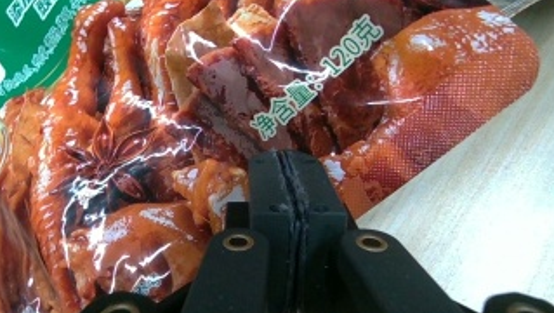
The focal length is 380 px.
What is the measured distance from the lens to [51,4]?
0.12 m

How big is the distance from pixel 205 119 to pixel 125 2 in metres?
0.05

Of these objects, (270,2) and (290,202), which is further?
(270,2)

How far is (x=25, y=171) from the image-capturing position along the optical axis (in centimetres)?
11.1

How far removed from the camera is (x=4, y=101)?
0.392 ft

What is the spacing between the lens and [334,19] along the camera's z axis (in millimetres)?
96

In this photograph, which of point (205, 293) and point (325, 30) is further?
point (325, 30)

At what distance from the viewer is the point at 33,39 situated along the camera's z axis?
0.401 ft

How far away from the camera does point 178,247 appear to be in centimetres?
9.5

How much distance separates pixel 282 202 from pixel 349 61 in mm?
43

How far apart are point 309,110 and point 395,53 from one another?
0.079 feet

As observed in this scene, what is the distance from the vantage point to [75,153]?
0.11m

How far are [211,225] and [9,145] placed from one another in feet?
0.25

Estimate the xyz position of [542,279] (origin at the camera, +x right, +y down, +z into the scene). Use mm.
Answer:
(70, 32, 104)

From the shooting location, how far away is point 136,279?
0.321ft

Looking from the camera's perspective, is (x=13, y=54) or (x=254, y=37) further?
(x=13, y=54)

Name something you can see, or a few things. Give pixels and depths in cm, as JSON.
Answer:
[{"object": "pouch", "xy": [167, 124], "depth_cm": 10.5}]

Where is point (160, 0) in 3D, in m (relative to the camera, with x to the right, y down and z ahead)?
(-0.035, -0.046, 0.110)
